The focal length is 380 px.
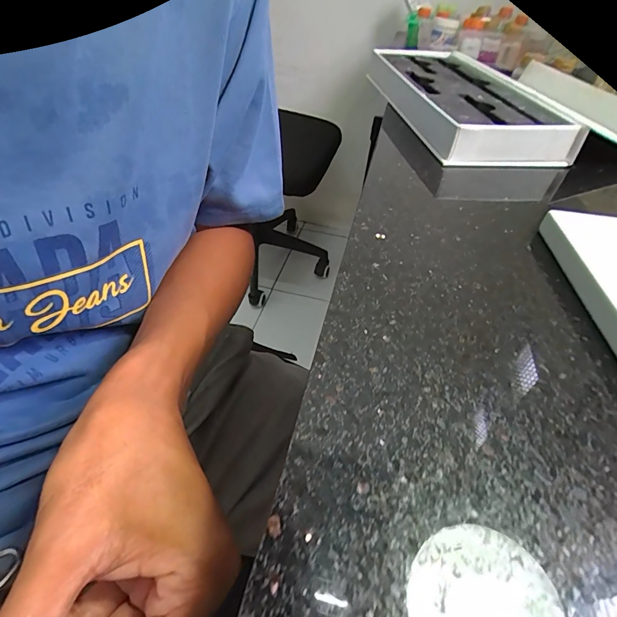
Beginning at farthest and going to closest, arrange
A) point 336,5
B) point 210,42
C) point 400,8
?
point 336,5 > point 400,8 > point 210,42

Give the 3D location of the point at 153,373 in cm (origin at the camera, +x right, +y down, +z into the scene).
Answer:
(-7.7, 3.2, 18.8)

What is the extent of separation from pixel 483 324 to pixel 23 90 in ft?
0.68

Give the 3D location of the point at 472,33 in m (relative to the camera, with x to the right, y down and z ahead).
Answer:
(0.360, -0.604, 0.837)

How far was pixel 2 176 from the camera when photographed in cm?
17.1

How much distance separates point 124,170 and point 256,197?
0.13 m

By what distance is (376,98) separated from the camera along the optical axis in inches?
45.41

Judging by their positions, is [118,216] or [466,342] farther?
[118,216]

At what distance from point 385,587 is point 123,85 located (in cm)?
22.9

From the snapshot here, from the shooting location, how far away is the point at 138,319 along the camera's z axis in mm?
284

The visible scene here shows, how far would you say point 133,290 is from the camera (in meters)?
0.26

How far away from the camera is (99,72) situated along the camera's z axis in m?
0.18

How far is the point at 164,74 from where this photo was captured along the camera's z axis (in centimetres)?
20.3

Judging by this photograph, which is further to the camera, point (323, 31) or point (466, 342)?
point (323, 31)

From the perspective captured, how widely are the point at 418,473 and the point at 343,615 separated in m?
0.04

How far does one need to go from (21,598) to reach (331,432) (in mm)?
110

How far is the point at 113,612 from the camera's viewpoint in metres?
0.15

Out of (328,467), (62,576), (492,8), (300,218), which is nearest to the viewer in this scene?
(328,467)

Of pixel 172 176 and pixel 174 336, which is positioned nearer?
pixel 174 336

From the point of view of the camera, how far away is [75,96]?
176mm

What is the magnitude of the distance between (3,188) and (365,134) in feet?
3.83

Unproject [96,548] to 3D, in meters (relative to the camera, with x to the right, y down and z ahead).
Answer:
(-0.073, 0.083, 0.131)

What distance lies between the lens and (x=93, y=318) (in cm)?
24.8
